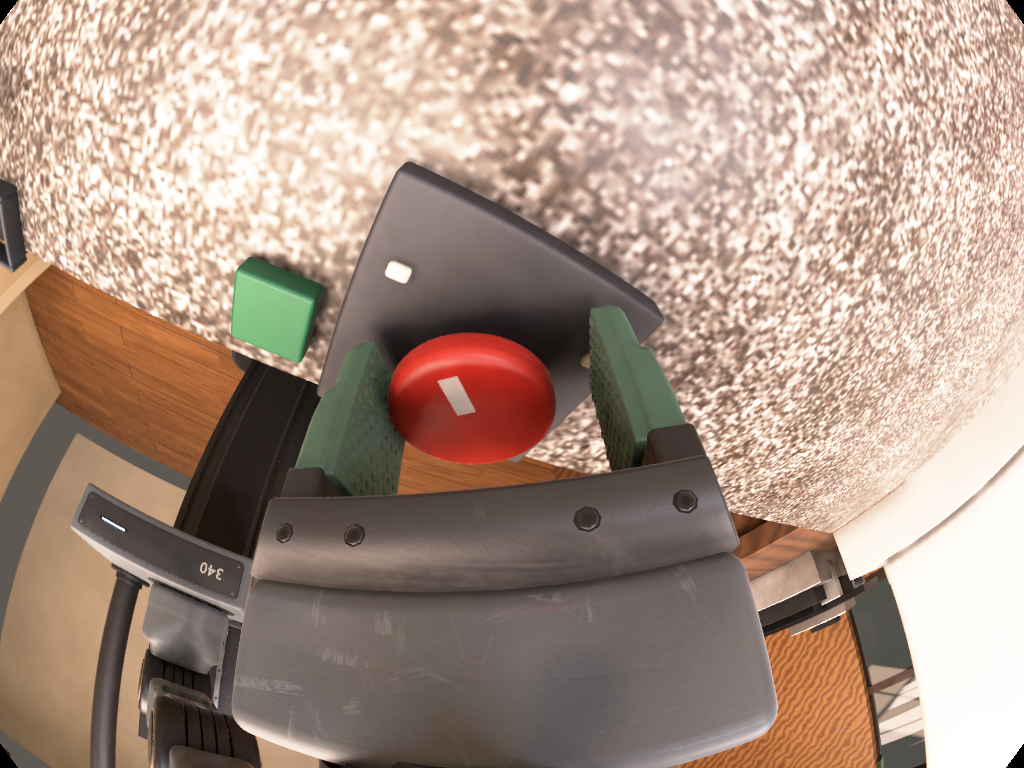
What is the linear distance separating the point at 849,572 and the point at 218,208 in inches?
37.10

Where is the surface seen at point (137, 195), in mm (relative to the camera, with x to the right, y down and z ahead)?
(-151, -76, 84)

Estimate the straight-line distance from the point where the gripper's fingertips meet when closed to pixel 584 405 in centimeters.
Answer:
6.8

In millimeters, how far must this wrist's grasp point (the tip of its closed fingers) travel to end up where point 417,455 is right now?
1714

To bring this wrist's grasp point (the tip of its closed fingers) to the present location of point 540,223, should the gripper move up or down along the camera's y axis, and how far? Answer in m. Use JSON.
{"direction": "up", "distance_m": 0.047}

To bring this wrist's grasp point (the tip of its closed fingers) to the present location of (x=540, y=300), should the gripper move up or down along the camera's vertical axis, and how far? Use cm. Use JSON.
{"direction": "up", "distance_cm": 2.2}

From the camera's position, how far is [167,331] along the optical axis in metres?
1.121

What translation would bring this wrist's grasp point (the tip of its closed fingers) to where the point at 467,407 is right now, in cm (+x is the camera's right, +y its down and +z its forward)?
(-0.6, 1.3, -1.5)

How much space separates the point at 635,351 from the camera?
97mm

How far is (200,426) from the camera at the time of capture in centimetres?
155.9

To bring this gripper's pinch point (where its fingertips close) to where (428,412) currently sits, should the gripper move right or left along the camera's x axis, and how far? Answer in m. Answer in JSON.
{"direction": "left", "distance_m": 0.018}

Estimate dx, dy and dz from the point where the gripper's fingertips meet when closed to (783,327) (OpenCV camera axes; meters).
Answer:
(0.141, -0.021, 0.019)

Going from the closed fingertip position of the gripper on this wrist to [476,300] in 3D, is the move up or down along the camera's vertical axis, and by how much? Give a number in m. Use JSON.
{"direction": "up", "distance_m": 0.022}

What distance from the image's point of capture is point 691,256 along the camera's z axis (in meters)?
0.125

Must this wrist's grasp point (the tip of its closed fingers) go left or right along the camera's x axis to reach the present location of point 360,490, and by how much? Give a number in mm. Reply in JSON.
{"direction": "left", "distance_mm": 34}

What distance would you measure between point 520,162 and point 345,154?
5.5 centimetres

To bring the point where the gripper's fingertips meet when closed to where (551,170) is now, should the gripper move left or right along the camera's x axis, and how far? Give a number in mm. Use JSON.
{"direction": "right", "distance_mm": 20}

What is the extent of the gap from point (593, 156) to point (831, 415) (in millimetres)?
253

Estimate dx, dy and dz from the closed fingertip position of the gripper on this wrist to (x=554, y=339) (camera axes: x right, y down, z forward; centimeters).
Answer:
(2.4, -1.0, 0.6)

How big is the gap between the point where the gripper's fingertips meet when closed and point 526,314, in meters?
0.022
